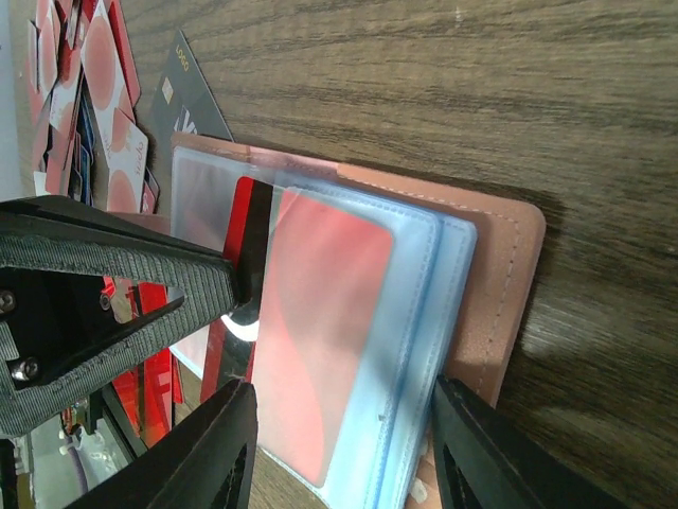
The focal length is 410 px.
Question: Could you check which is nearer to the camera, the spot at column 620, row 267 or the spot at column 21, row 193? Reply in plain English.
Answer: Between the spot at column 620, row 267 and the spot at column 21, row 193, the one that comes first in depth is the spot at column 620, row 267.

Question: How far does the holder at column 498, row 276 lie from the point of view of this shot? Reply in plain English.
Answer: By my estimate, the holder at column 498, row 276 is 0.085 metres from the camera.

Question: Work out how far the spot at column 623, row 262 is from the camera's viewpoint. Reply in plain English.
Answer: By my estimate, the spot at column 623, row 262 is 0.073 metres from the camera.

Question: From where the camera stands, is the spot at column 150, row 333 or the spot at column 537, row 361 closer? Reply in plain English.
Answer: Measured from the camera, the closer of the spot at column 150, row 333 and the spot at column 537, row 361 is the spot at column 537, row 361.

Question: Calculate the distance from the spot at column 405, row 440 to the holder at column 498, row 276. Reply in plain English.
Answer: A string stretched from the spot at column 405, row 440 to the holder at column 498, row 276 would measure 0.045 metres.

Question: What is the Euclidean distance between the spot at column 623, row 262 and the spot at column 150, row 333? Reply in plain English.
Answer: The actual distance between the spot at column 623, row 262 and the spot at column 150, row 333 is close to 0.122 metres.

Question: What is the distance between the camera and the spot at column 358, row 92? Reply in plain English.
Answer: The camera depth at the spot at column 358, row 92 is 0.113 metres.

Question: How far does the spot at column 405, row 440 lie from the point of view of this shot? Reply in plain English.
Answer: From where the picture was taken, the spot at column 405, row 440 is about 0.098 metres away.

